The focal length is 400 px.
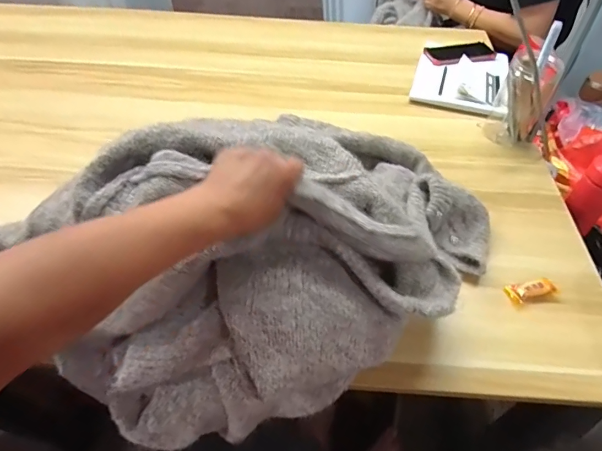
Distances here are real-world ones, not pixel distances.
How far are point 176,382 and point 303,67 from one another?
0.705 meters

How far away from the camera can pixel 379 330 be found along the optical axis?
422 mm

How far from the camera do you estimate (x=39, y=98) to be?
0.901 meters

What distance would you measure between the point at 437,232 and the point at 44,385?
1.118 meters

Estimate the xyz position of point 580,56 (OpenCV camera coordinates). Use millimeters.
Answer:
(1064, -642, 1429)

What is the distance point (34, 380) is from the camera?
1.092 m

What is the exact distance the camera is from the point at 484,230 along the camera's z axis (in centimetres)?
55.6

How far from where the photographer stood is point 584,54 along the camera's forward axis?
4.685ft

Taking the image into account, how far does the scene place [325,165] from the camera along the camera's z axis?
0.460 m

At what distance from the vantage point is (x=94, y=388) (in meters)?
0.460

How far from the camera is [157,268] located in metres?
0.301

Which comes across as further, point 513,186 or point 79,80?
point 79,80

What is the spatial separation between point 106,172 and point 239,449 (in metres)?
0.418

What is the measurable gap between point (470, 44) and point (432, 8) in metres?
0.213

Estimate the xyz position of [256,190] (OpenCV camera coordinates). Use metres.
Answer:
(-0.037, -0.030, 0.343)

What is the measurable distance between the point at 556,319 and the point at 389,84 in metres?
0.581

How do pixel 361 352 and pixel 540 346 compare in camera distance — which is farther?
pixel 540 346

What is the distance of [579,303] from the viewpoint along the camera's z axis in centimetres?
49.2

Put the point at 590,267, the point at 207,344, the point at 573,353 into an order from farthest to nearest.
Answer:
1. the point at 590,267
2. the point at 573,353
3. the point at 207,344

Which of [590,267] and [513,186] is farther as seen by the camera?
[513,186]

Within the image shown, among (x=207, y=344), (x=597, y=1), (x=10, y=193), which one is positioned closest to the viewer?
(x=207, y=344)

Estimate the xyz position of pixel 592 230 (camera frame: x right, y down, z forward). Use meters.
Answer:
(0.546, 0.010, 0.703)

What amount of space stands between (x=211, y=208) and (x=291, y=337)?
0.489ft
